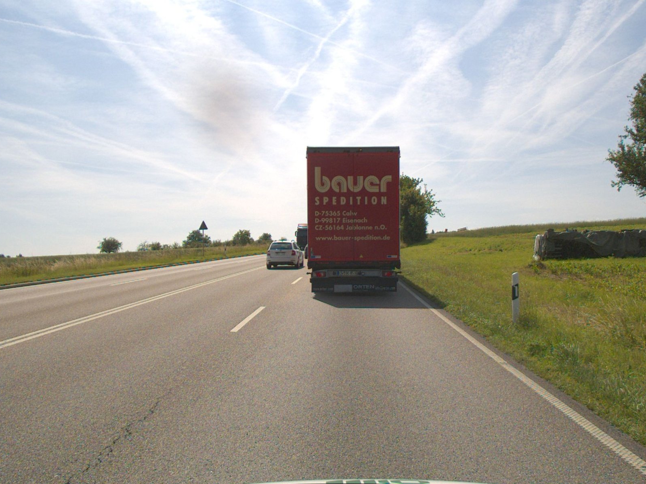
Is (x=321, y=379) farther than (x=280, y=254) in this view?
No

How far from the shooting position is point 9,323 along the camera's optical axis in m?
12.6

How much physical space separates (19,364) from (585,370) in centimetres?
679

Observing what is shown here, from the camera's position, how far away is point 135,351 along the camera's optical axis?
29.6ft

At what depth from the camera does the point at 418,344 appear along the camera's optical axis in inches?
380

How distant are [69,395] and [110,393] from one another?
38 centimetres

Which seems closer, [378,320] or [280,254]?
[378,320]

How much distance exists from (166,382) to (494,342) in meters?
5.06

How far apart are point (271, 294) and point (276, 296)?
0.63 meters

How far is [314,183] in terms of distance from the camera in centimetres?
1746

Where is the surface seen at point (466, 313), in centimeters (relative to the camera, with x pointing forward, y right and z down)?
(1290, 287, 137)

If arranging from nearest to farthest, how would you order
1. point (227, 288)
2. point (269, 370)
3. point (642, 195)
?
point (269, 370)
point (227, 288)
point (642, 195)

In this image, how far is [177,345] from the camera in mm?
9537

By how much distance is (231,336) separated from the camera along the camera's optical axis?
1046 cm

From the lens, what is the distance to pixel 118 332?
11029 mm

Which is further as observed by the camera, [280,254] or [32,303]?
[280,254]

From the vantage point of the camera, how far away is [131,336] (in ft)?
34.2

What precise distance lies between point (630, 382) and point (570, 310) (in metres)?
9.12

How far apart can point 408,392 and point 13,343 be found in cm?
634

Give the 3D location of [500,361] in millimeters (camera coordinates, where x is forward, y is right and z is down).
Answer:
(8284, 2278, 1465)

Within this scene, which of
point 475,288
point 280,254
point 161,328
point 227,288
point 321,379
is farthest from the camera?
point 280,254

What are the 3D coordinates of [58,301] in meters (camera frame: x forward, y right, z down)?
(17.15, -6.85, 1.48)

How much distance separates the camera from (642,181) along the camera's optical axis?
36061 millimetres
